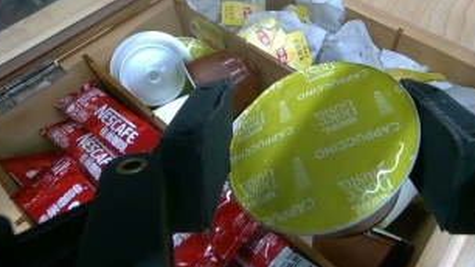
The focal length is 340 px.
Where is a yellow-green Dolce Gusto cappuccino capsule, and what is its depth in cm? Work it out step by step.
Pixel: (328, 132)
Endpoints: (230, 148), (416, 148)
Size in the image = 416 − 230 = 186 px
Real size ≈ 4.2 cm
Distance = focal length × real size ÷ size in the image = 340 × 4.2 ÷ 186 = 7.7 cm
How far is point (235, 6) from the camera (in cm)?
25.5
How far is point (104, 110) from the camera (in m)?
0.184
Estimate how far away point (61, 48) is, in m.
0.193
